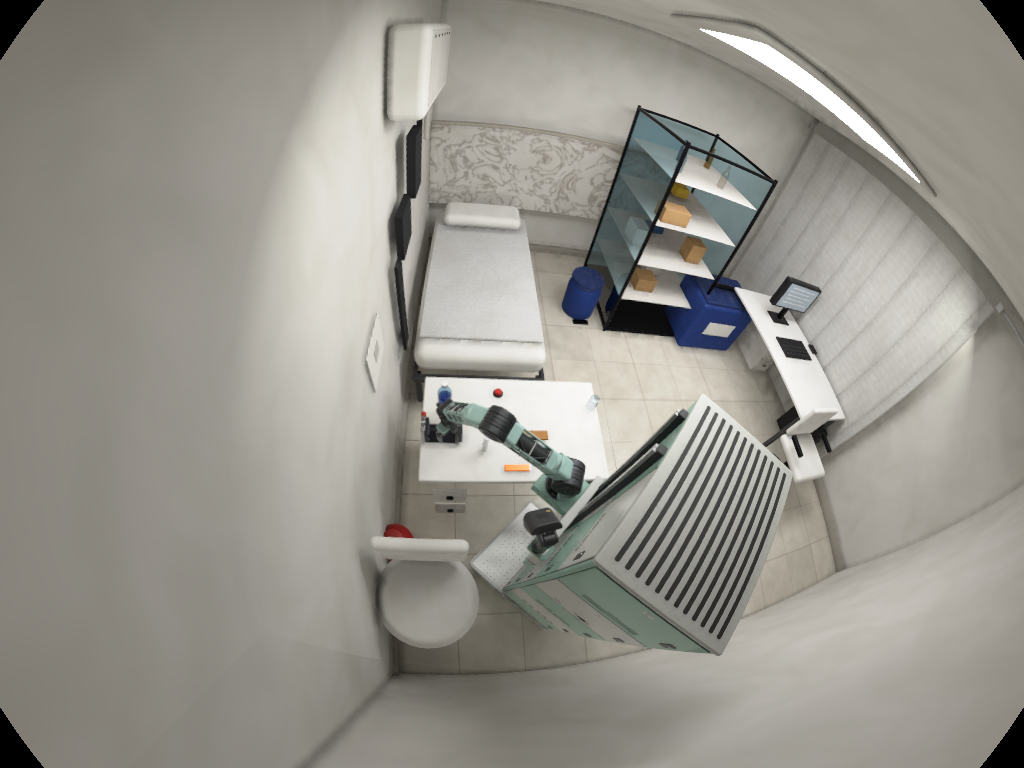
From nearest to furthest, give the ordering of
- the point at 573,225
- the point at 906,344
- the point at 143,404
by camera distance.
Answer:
the point at 143,404 < the point at 906,344 < the point at 573,225

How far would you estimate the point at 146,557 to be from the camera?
0.796 ft

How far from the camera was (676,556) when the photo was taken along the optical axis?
64.6 cm

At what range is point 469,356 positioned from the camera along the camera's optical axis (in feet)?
7.643

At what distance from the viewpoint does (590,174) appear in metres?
3.093

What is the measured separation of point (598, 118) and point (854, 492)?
4305 millimetres

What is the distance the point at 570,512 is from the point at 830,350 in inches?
127.77

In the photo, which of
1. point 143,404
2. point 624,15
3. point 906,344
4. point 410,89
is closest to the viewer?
point 143,404

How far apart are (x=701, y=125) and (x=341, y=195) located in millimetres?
3583

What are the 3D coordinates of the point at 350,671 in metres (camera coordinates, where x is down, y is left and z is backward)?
(1.020, 0.573, -0.922)

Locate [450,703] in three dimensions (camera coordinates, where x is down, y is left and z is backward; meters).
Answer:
(1.359, 0.262, -1.118)

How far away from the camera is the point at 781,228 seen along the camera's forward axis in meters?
3.091

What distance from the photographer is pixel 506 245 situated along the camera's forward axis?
9.804 ft

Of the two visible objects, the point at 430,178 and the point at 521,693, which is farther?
the point at 430,178

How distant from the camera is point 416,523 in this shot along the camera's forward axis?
2.204 m

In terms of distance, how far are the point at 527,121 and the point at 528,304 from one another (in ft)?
6.012

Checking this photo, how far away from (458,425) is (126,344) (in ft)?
4.870

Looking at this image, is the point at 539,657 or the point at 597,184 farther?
the point at 597,184

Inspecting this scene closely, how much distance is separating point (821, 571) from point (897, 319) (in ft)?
7.816

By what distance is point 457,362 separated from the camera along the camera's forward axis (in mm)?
2342

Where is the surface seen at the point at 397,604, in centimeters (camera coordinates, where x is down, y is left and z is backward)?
(102.2, 53.1, -142.2)

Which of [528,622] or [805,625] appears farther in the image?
[528,622]

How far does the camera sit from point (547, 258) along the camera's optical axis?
397.5cm
